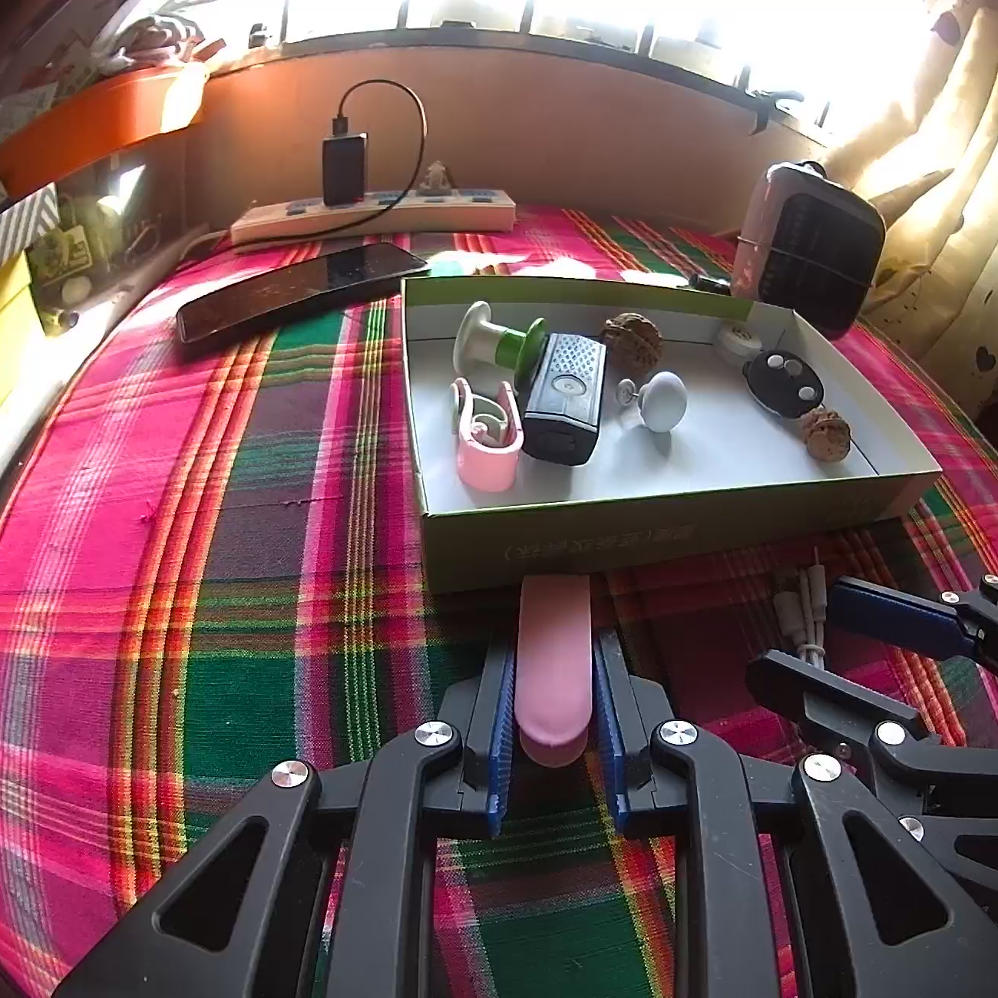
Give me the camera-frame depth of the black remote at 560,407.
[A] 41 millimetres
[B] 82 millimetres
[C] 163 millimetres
C
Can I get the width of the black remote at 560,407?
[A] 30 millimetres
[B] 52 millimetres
A
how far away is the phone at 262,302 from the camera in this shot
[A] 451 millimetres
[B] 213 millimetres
B
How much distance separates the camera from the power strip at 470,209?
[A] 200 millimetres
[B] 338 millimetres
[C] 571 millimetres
B
